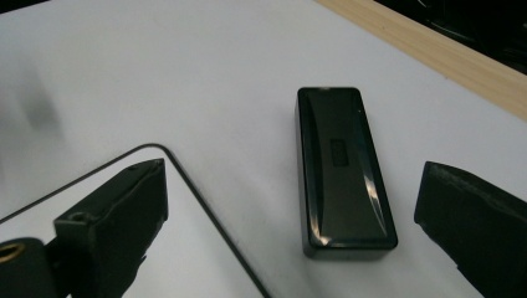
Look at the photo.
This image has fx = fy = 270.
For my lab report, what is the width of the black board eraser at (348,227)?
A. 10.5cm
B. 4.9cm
B
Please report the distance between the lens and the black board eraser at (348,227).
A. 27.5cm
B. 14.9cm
B
